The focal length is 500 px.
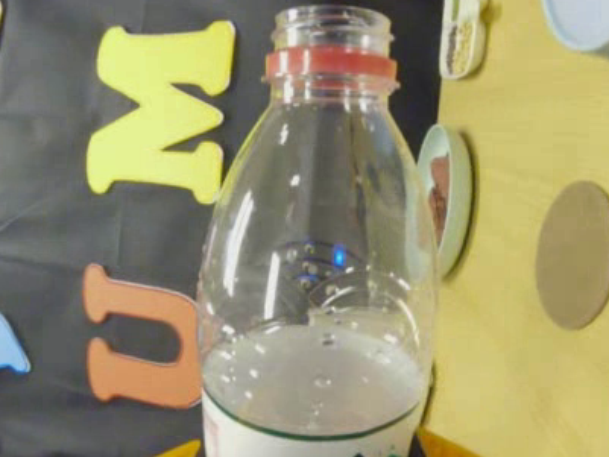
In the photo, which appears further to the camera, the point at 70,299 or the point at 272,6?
the point at 70,299

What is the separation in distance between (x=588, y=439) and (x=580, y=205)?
0.551 feet

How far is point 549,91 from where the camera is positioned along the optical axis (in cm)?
35.5

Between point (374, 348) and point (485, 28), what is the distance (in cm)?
52.9

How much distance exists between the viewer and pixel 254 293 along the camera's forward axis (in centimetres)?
9.7

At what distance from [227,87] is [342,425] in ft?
2.561

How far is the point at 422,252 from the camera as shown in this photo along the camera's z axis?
0.336 ft

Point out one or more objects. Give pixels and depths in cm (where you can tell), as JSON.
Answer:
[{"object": "round brown coaster", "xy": [577, 254], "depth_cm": 28.7}, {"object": "clear plastic bottle", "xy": [315, 289]}]

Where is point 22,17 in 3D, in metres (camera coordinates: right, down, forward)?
(-0.614, -0.539, 0.873)

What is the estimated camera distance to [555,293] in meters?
0.307

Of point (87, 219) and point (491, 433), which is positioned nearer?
point (491, 433)

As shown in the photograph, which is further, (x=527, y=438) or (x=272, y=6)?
(x=272, y=6)

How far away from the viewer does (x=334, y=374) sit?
95 mm

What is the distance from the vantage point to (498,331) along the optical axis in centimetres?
39.5

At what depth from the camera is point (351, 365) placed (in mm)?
95

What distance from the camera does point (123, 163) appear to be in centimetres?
85.6

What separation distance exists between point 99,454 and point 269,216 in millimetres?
1081

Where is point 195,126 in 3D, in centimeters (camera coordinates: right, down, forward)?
(-18.4, -19.9, 81.6)
